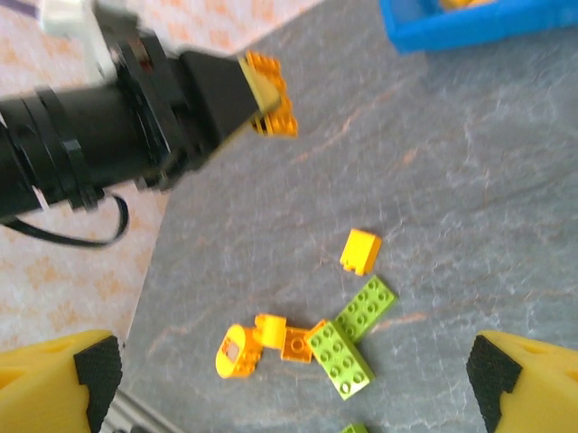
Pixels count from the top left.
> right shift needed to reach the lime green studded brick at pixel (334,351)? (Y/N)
Y
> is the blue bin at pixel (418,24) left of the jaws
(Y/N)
N
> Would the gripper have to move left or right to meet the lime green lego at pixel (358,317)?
That's right.
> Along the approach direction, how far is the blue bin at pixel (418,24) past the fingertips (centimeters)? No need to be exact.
Approximately 34 centimeters.
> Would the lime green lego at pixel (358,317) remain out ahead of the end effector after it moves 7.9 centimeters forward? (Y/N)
Y
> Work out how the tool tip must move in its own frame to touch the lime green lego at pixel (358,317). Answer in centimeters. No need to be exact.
Shift 6 centimeters to the right, 17 centimeters down and 20 centimeters forward.
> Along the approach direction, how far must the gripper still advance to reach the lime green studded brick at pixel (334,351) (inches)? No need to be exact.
About 7 inches.
